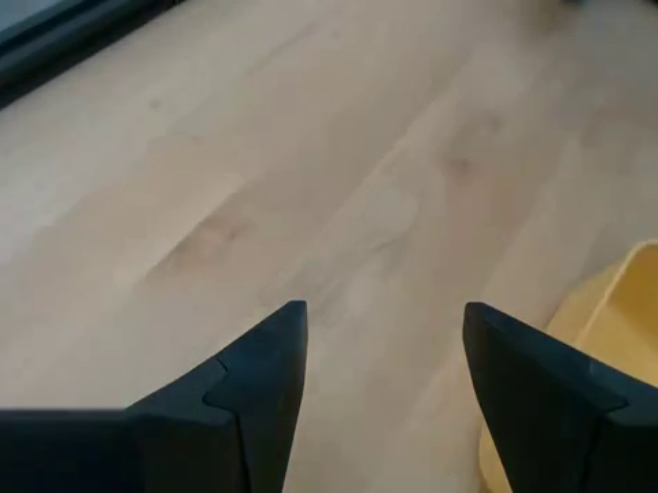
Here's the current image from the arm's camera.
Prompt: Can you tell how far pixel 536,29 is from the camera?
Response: 354 millimeters from the camera.

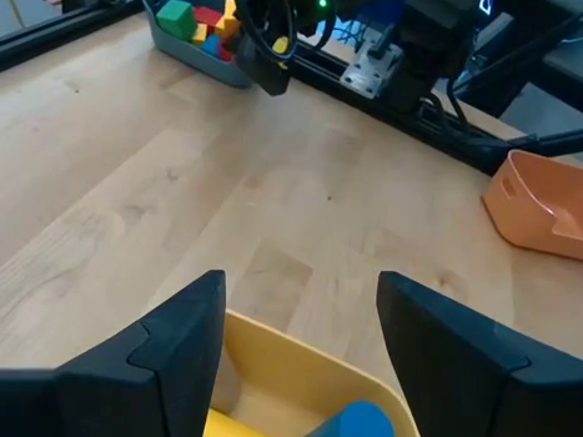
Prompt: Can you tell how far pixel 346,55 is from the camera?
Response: 617 millimeters from the camera.

